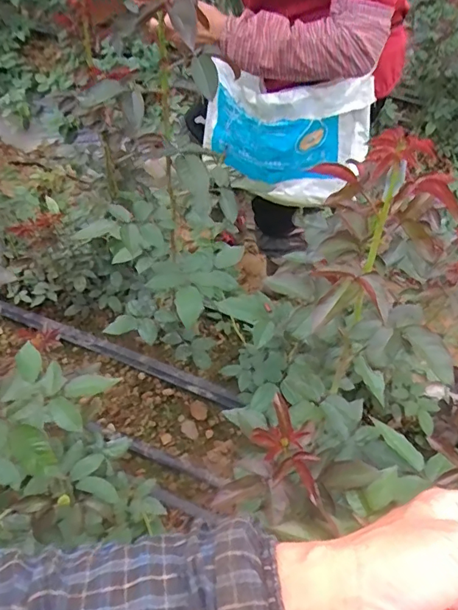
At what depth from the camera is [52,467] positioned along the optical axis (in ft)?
1.35

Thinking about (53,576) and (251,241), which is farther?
(251,241)

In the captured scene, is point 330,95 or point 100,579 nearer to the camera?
point 100,579

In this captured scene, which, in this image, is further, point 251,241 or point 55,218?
point 251,241

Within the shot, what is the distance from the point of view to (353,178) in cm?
35.8

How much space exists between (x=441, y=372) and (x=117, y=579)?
0.29m

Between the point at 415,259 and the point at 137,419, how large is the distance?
0.72 m

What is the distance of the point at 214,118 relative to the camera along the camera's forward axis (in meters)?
1.15

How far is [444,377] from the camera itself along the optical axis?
40.3cm

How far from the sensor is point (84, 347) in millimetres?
1095

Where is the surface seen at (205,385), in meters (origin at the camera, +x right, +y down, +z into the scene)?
(-0.052, 0.177, 1.069)

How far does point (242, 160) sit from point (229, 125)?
7.8 cm

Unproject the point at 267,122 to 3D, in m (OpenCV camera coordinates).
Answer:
(0.080, -0.377, 1.003)

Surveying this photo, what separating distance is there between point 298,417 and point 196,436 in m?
0.60

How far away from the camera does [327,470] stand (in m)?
0.47

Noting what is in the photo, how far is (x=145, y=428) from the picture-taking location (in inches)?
39.90

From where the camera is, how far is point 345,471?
46.4 centimetres

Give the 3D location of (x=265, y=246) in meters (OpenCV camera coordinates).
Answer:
(0.109, -0.171, 1.428)

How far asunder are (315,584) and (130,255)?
0.64 m

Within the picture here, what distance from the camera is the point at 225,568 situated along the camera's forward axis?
0.23m

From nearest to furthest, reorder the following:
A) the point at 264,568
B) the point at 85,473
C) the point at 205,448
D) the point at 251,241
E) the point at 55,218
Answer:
the point at 264,568, the point at 85,473, the point at 55,218, the point at 205,448, the point at 251,241

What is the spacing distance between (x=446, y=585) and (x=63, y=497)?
0.40 metres

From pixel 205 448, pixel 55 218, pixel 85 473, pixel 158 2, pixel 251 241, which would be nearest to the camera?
pixel 158 2
